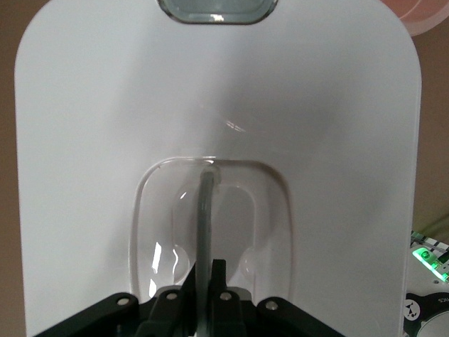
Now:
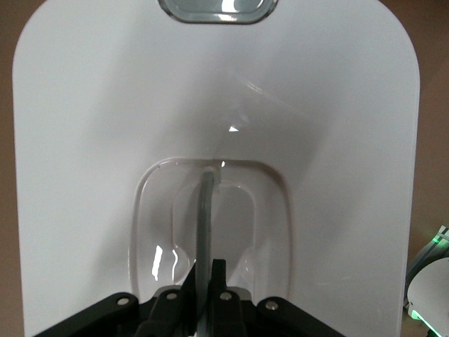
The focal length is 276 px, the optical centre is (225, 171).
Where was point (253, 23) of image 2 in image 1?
moved
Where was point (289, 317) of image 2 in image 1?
on the gripper
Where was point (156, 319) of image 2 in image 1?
on the gripper
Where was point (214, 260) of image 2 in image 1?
on the gripper
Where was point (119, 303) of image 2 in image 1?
on the gripper
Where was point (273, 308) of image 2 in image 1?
on the gripper
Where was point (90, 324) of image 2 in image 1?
on the gripper
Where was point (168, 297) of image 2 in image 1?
on the gripper
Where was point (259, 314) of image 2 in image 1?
on the gripper
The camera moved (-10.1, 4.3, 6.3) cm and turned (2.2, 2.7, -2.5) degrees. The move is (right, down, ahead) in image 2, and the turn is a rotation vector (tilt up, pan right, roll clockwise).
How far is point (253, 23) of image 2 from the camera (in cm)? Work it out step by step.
In image 1: it moved, so can't triangulate
Estimated depth ≈ 18.3 cm
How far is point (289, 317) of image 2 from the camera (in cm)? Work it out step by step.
In image 1: it moves with the camera, so can't triangulate
Estimated depth ≈ 10.2 cm
